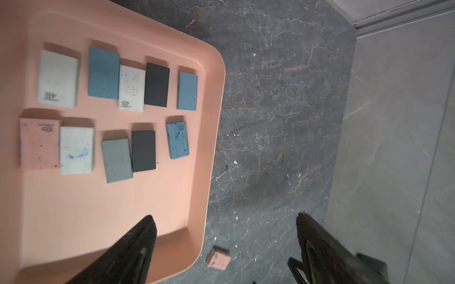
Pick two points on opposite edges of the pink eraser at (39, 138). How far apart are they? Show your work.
Physical size ≈ 4.3 cm
Edges: (38, 169), (40, 119)
Size in the image = sqrt((40 - 38)^2 + (169 - 119)^2) = 50 px
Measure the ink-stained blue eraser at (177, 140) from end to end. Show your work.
Physical size ≈ 4.3 cm
Edges: (175, 122), (180, 157)
Size in the image = sqrt((180 - 175)^2 + (157 - 122)^2) = 35 px
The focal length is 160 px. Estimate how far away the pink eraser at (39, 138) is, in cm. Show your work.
Distance = focal length * physical size / size in the image = 160 * 4.3 / 50 = 13.8 cm
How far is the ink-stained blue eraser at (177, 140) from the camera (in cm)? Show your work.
Distance = focal length * physical size / size in the image = 160 * 4.3 / 35 = 19.7 cm
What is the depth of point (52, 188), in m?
0.15
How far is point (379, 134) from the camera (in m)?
0.44
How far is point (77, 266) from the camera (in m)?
0.18
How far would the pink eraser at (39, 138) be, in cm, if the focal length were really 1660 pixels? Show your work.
Distance = focal length * physical size / size in the image = 1660 * 4.3 / 50 = 142.8 cm
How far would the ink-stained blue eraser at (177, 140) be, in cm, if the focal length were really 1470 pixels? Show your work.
Distance = focal length * physical size / size in the image = 1470 * 4.3 / 35 = 180.6 cm
